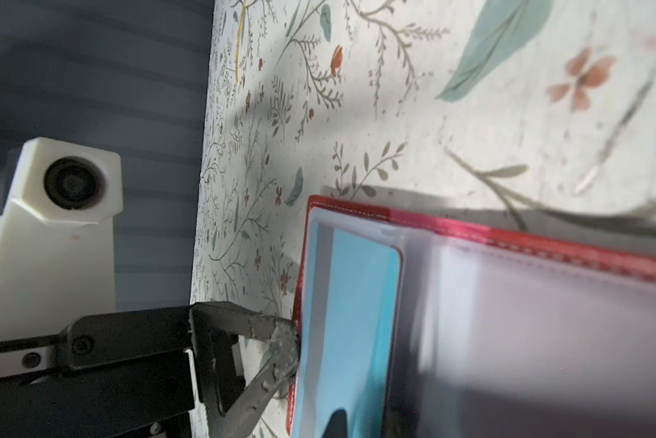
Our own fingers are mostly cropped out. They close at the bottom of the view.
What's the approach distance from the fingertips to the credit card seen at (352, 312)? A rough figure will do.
About 1 inch.
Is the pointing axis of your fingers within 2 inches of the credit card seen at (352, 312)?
Yes.
